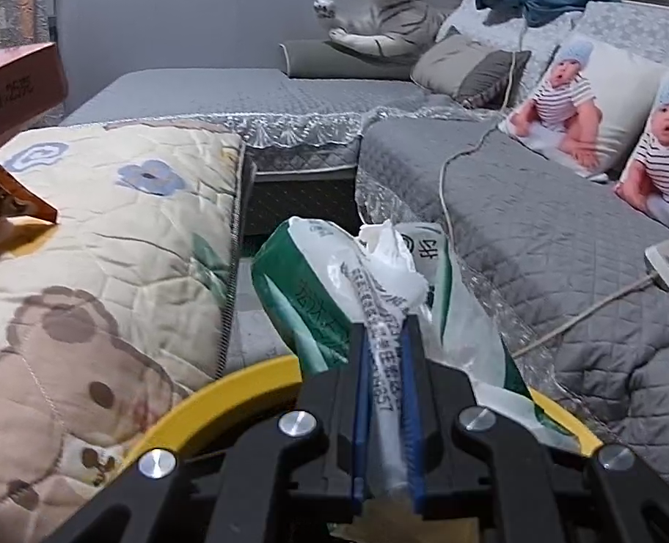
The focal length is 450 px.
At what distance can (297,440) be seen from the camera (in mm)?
78

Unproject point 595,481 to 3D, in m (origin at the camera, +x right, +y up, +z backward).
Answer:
(0.042, -0.037, -0.061)

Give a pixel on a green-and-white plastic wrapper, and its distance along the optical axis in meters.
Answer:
(373, 290), 0.134 meters

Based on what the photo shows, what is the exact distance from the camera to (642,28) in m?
0.938

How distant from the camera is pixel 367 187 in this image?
1196 millimetres

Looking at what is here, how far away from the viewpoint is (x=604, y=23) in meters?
1.070

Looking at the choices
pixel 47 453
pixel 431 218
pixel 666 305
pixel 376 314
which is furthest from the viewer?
pixel 431 218

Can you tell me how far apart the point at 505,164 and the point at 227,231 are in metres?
0.706

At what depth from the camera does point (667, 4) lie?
45.34 inches

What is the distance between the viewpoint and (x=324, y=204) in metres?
1.366

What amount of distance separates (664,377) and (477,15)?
70.20 inches

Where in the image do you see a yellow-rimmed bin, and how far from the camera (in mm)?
(241, 385), 258 mm

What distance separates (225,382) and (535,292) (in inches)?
18.38

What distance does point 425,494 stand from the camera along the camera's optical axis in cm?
7.0

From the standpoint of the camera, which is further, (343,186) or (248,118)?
(343,186)

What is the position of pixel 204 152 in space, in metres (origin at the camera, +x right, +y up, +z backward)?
(-0.170, 0.149, -0.549)

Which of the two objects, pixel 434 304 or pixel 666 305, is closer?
pixel 434 304

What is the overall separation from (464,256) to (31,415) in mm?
683

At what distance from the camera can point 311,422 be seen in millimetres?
82

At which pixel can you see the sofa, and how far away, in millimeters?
(564, 253), 595 millimeters
